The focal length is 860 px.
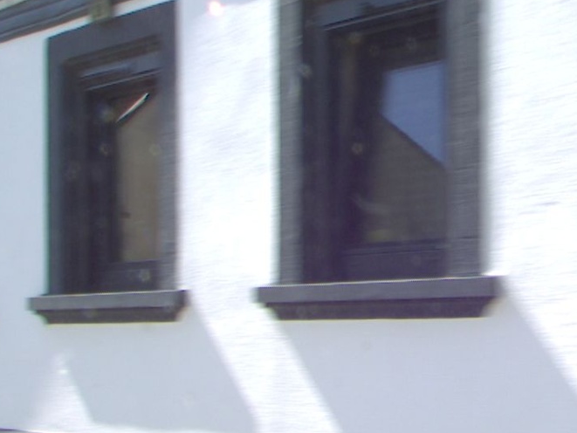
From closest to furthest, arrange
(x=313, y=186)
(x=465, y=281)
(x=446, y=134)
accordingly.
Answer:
(x=465, y=281) → (x=446, y=134) → (x=313, y=186)

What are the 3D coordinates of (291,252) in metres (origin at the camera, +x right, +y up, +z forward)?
(0.03, -0.16, 4.01)

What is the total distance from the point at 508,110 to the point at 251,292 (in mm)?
1539

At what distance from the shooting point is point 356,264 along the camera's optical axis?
3.97 m

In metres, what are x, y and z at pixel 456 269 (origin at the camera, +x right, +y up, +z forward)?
(0.70, -0.20, 3.50)

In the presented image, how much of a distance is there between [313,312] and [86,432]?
1808mm

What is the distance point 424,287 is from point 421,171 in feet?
2.37

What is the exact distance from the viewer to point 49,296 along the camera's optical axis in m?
5.19

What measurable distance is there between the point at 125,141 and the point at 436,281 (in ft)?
8.51

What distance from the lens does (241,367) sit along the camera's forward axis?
4.26 m

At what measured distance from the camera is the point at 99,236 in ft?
17.5

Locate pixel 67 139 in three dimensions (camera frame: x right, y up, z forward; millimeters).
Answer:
(-1214, 396, 5325)

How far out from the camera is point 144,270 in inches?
198

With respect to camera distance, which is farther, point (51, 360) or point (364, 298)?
point (51, 360)

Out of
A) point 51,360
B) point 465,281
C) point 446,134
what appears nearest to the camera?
point 465,281

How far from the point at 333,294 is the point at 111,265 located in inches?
74.8

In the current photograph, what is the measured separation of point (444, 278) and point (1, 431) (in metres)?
3.20

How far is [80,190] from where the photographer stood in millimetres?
5313

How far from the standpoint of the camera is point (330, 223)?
404 cm

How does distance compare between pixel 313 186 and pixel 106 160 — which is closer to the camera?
pixel 313 186

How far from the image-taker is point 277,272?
13.4 ft

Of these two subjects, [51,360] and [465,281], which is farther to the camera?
[51,360]

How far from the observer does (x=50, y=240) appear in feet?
17.6
